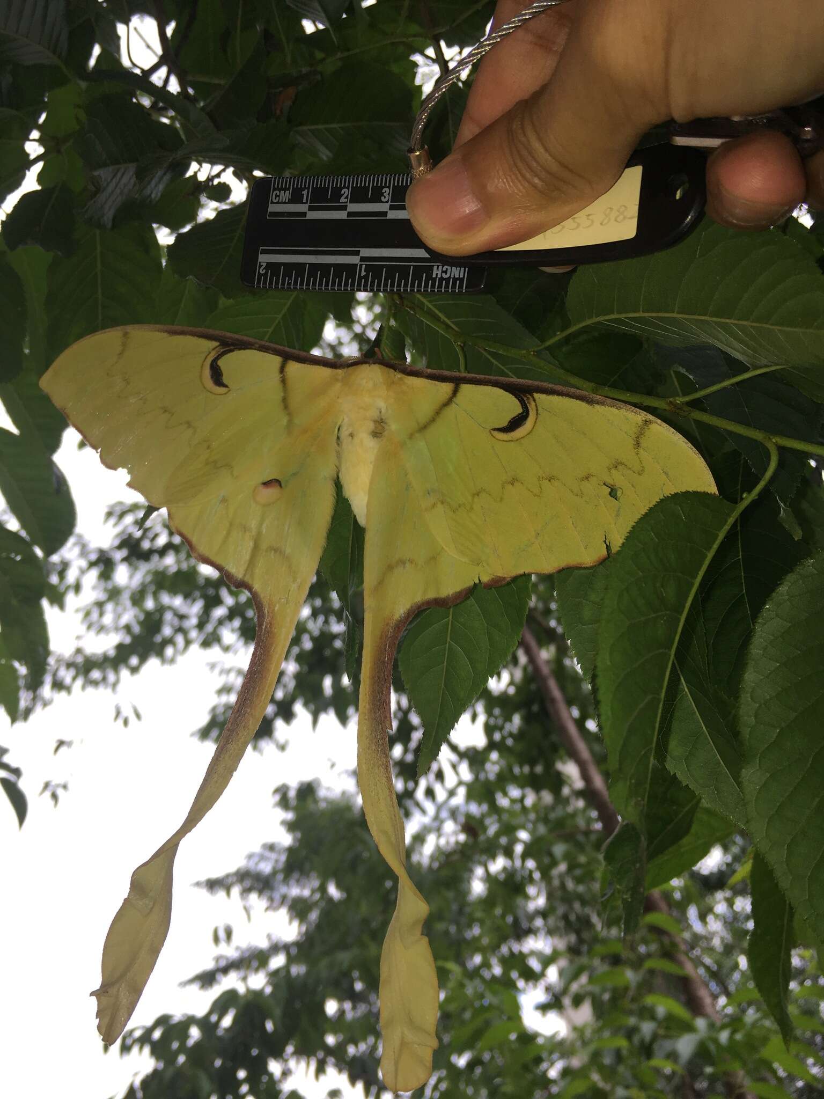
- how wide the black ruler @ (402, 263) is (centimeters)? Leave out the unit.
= 3.3
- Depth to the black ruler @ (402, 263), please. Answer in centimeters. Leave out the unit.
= 34.8
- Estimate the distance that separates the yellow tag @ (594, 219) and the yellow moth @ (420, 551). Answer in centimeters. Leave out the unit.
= 10.3
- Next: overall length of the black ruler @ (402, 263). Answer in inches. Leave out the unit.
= 4.8
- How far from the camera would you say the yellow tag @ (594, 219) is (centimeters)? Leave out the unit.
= 33.9
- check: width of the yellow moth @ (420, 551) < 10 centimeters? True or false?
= false
